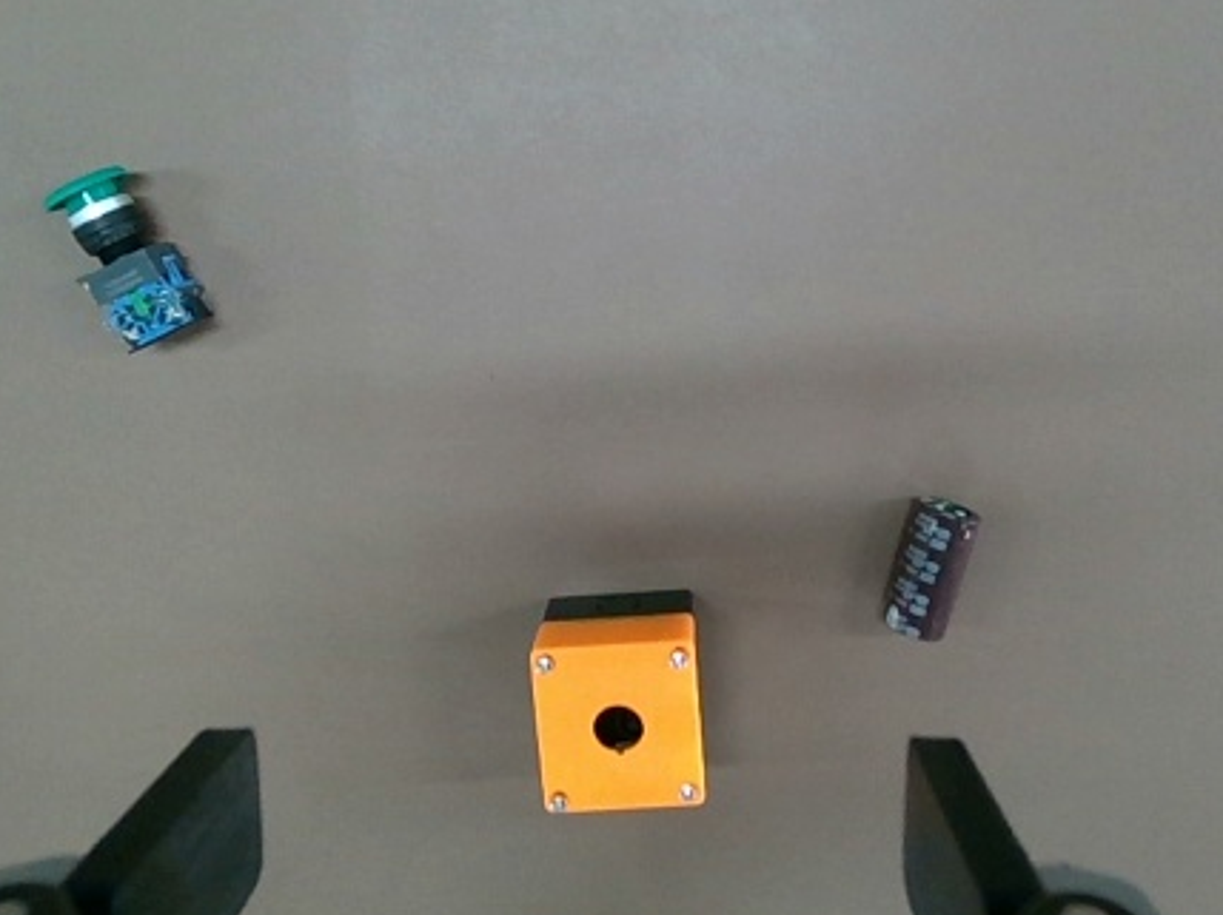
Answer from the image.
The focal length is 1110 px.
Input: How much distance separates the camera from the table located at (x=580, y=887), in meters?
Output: 0.573 meters
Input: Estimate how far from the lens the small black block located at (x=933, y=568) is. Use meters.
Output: 0.515 meters
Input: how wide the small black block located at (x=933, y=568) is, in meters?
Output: 0.033 meters
